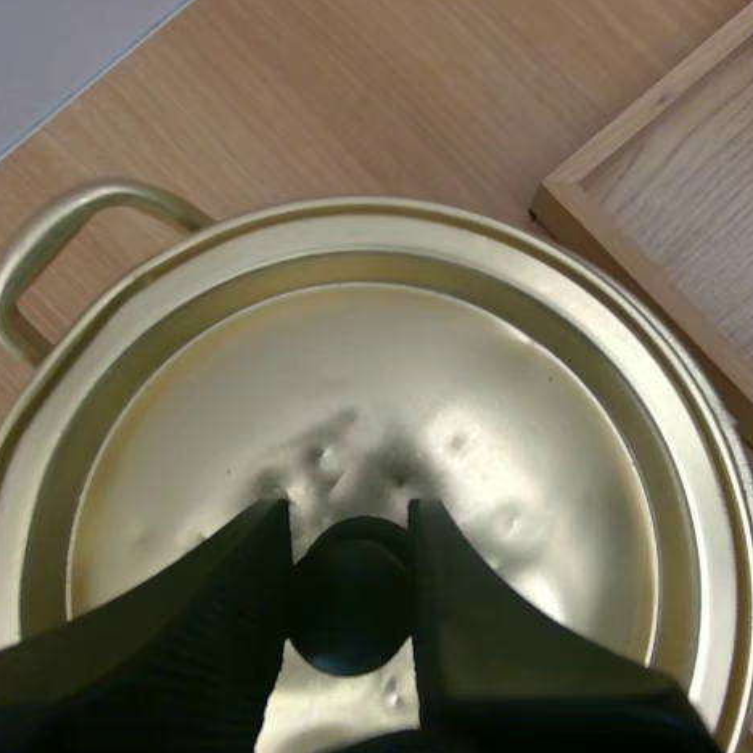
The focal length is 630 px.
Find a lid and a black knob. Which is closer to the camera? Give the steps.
Lid: at (420, 386), depth ~ 14.3 cm
Black knob: at (351, 604), depth ~ 11.5 cm
Depths: 11.5 < 14.3
Answer: black knob
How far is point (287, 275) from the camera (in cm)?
14.4
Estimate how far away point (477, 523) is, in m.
0.141
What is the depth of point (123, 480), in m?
0.144
